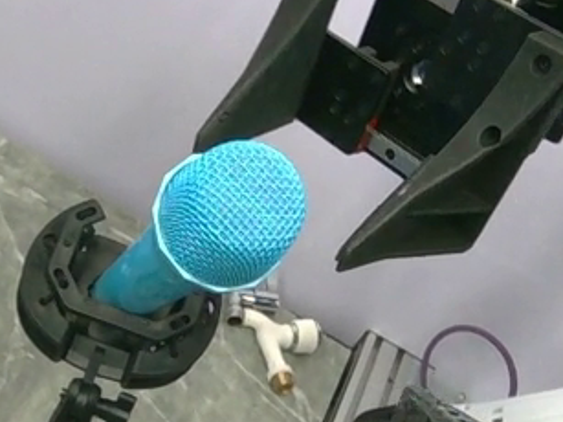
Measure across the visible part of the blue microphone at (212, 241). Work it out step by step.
Physical span ≈ 4.4 cm
Edges: (154, 203), (265, 276)
Span in pixels = √((265 - 154)² + (276 - 203)²) = 133 px
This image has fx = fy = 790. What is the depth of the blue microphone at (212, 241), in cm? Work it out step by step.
Depth = focal length × physical span / span in pixels = 790 × 4.4 / 133 = 26.1 cm
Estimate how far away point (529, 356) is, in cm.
89.8
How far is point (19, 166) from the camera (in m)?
0.935
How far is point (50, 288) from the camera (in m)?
0.417
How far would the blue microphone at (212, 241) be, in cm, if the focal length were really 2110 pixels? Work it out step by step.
Depth = focal length × physical span / span in pixels = 2110 × 4.4 / 133 = 69.8 cm
